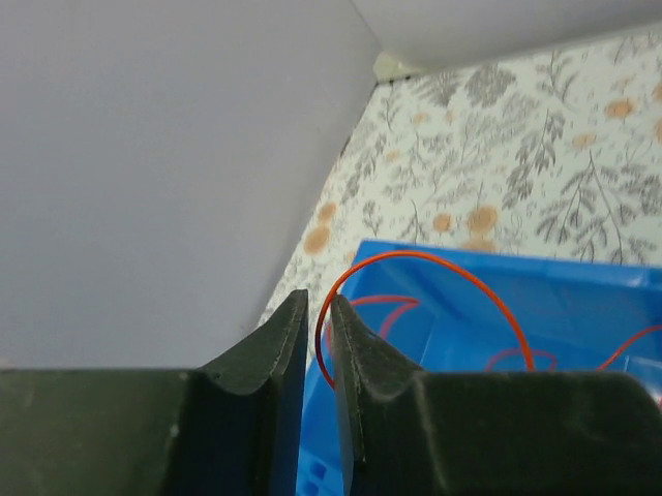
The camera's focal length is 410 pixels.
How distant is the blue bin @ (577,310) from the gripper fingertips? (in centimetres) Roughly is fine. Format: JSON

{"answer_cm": 16}

